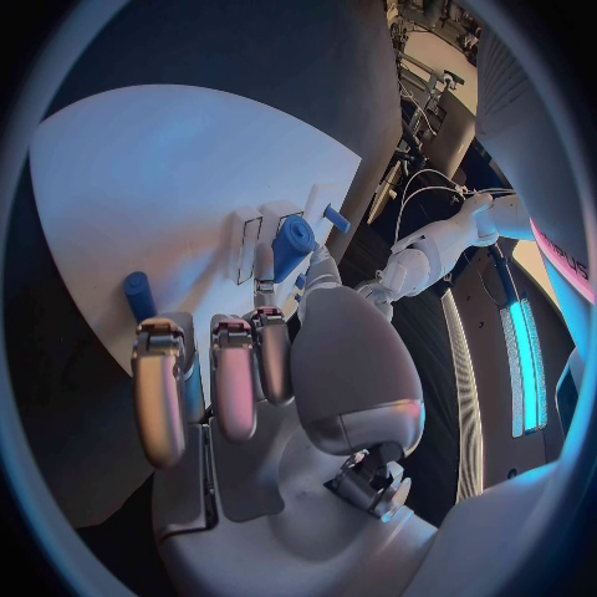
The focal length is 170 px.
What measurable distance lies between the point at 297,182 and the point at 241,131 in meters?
0.083

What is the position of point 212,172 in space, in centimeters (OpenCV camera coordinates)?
(-4.8, -5.9, 8.0)

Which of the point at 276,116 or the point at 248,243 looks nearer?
the point at 276,116

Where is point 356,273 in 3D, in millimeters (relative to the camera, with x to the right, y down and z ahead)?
(615, -201, 1585)

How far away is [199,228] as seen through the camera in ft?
0.310

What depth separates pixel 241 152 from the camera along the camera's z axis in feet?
0.287

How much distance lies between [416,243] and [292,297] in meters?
0.311

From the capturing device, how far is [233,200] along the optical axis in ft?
0.344

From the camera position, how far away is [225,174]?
0.088m

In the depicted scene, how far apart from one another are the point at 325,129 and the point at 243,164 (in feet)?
0.335

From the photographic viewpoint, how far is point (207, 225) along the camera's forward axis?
3.87 inches

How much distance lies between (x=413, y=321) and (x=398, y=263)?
172.6cm

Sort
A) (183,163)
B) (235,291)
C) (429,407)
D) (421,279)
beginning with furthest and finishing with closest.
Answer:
(429,407), (421,279), (235,291), (183,163)

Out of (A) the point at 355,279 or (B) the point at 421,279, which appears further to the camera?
(A) the point at 355,279

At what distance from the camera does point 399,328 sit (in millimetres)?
1404

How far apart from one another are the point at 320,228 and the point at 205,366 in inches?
9.43

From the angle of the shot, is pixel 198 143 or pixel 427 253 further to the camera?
pixel 427 253

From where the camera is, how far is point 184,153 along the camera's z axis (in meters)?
0.061

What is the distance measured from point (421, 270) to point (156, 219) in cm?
41.6

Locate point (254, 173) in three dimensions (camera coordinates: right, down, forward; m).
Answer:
(-0.029, -0.072, 0.106)

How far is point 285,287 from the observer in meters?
0.292

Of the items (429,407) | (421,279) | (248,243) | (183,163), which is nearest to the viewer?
(183,163)

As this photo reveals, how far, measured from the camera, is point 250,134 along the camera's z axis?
8.4 centimetres
